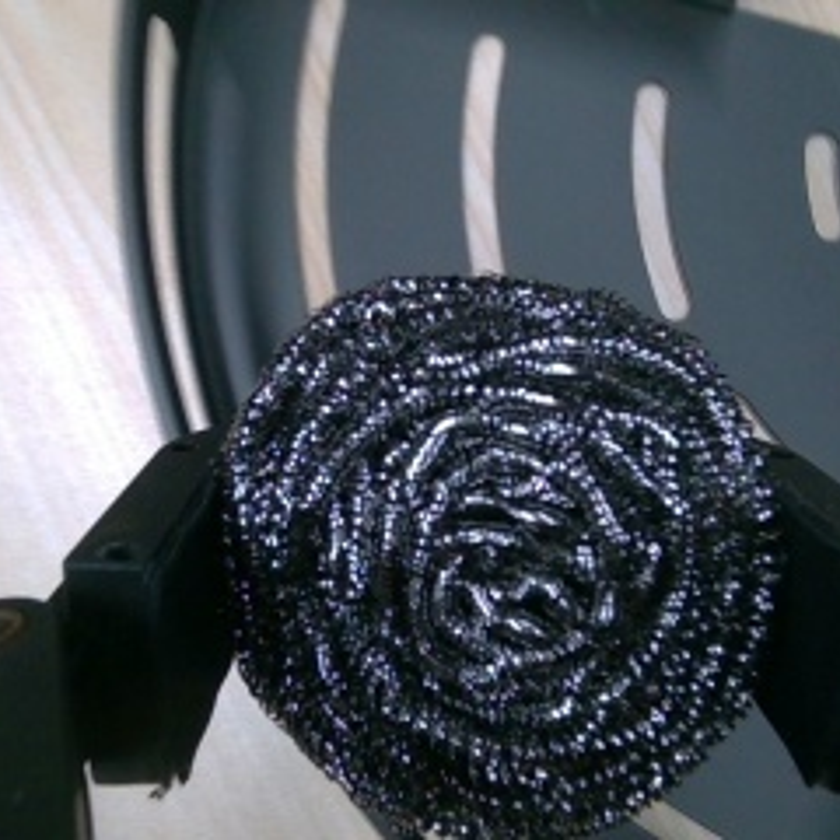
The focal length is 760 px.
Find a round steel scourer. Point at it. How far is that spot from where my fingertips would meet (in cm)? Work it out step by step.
Where the fingertips would meet: pixel (454, 464), depth ≈ 11.2 cm
Round steel scourer: pixel (502, 533), depth ≈ 7.4 cm
Forward = object depth - fingertip depth = 7.4 - 11.2 = -3.8 cm
Right of the fingertips ≈ 0.2 cm
Down from the fingertips ≈ 0.5 cm
Distance = sqrt(forward^2 + right^2 + down^2) = sqrt((-3.8)^2 + 0.2^2 + 0.5^2) = 3.8 cm
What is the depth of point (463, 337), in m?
0.08
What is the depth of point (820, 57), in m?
0.18
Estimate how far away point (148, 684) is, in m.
0.07
